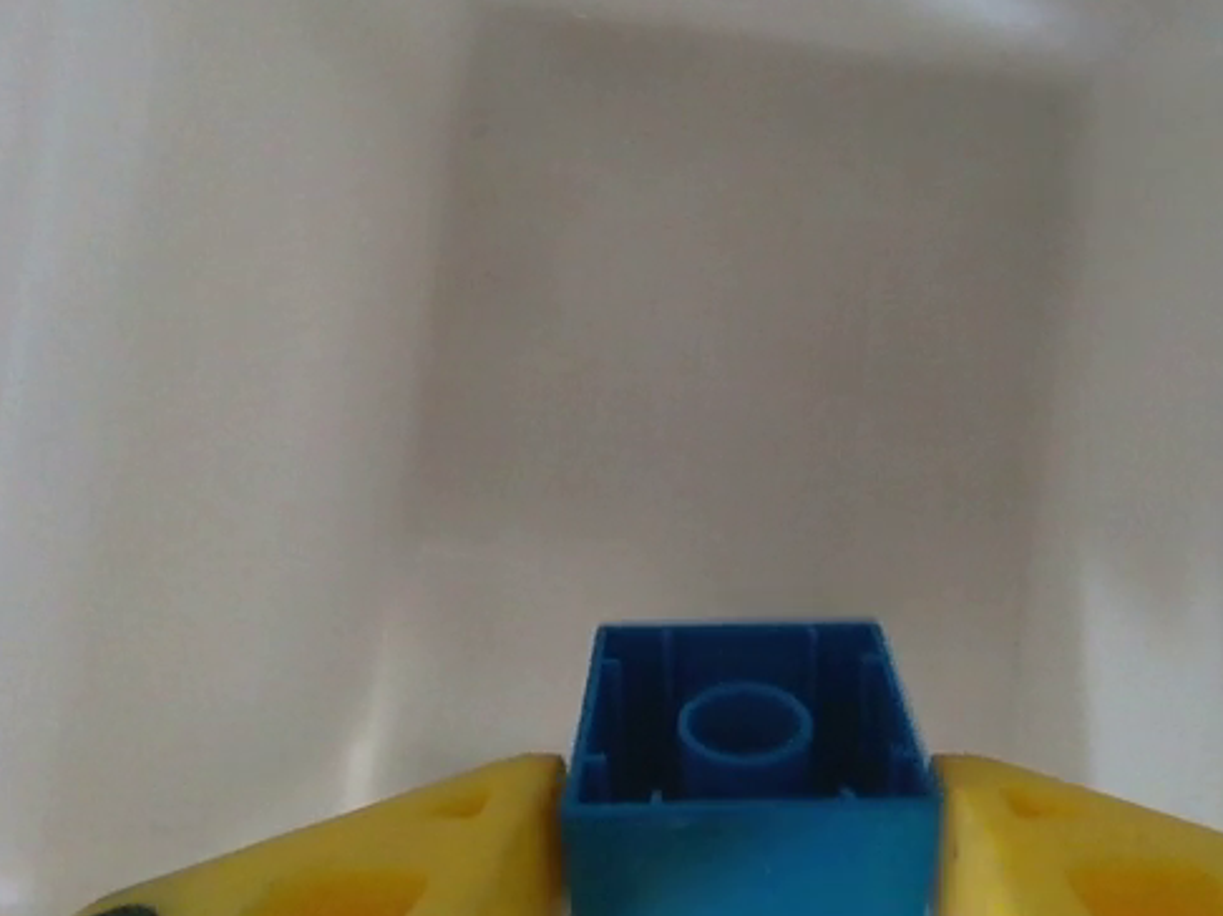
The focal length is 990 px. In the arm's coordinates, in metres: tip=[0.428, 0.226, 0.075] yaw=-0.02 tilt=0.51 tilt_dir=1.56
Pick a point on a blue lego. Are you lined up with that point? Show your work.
Blue lego: at (743, 756)
Spot straight below the gripper: (749, 805)
Gap right in the picture ~ 0.000 m
Gap up in the picture ~ 0.004 m
Picture right, in the arm's axes = (cos(yaw), sin(yaw)) = (cos(-0.02), sin(-0.02)) = (1.000, -0.020)
Picture up, in the arm's axes = (-sin(yaw), cos(yaw)) = (0.020, 1.000)
Move = gap right * picture right + gap up * picture up = 0.000 * (1.000, -0.020) + 0.004 * (0.020, 1.000) = (0.000, 0.004) m
Goal = tip + move = (0.428, 0.226) + (0.000, 0.004) = (0.428, 0.230) m
Distance to move = sqrt(0.000**2 + 0.004**2) = 0.004 m
Lined up (within 0.02 m)? 0.004 < 0.02, so yes
